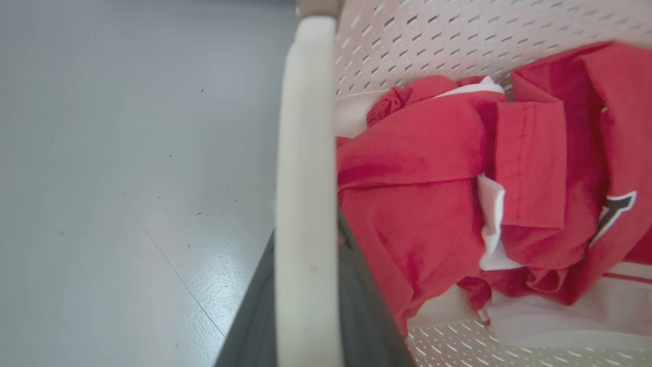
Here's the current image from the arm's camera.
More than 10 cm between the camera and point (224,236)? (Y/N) Y
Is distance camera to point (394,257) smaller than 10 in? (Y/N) Y
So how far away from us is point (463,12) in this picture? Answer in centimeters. 12.6
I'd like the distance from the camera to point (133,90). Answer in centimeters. 18.2
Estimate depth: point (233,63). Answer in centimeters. 19.5
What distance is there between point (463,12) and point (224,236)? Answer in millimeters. 194
